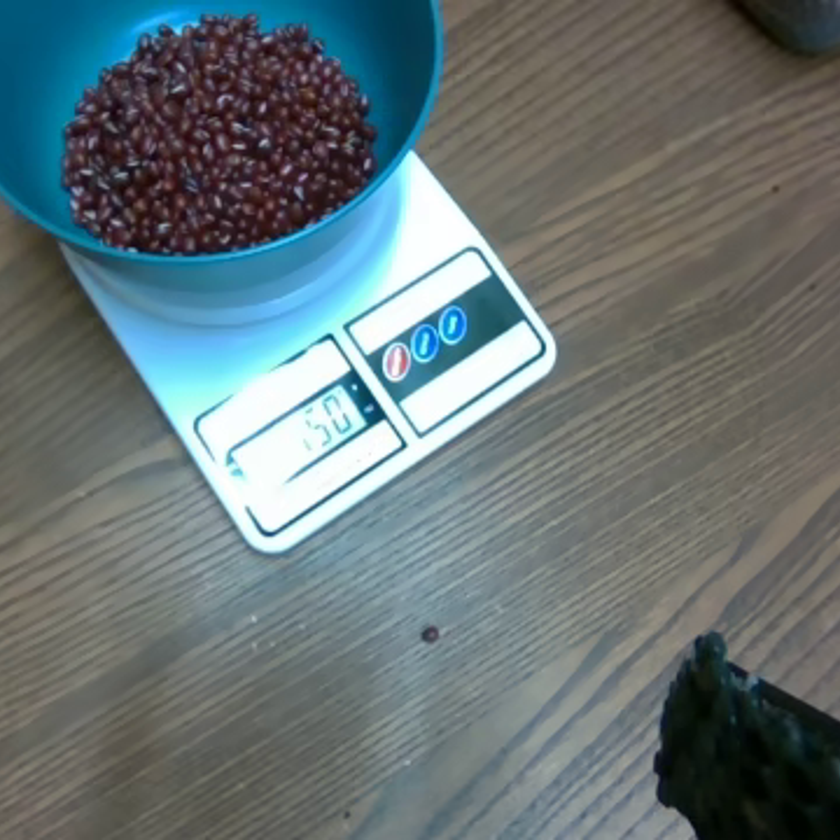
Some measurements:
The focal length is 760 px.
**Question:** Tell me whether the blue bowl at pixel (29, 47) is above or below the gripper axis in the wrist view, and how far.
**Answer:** up 7.4 cm

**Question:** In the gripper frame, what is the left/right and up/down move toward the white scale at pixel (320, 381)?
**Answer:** right 0.1 cm, then down 4.9 cm

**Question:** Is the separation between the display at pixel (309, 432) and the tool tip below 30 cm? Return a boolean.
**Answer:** true

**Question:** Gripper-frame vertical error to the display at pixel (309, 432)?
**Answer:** down 6.6 cm

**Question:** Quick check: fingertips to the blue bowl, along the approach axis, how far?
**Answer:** approx. 24.5 cm

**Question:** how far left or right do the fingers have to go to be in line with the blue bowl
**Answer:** left 10.9 cm

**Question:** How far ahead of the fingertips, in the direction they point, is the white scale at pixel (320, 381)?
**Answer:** approx. 21.3 cm

